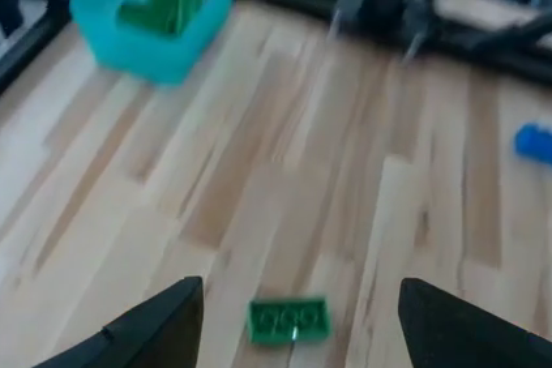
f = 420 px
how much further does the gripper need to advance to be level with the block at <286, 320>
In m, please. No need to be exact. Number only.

0.20

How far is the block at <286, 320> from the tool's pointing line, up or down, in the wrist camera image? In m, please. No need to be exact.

0.13 down

